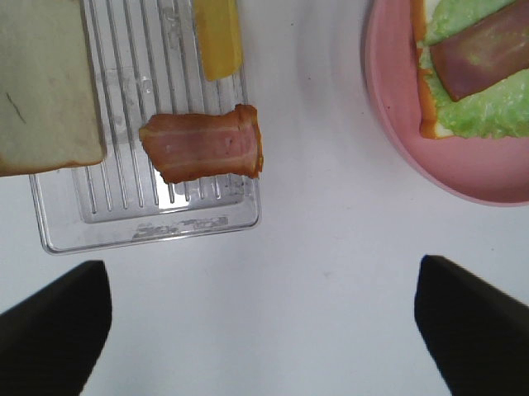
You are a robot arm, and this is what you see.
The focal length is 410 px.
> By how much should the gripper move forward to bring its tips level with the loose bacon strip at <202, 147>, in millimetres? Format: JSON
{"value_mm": 178}
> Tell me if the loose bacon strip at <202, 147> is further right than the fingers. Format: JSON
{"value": false}
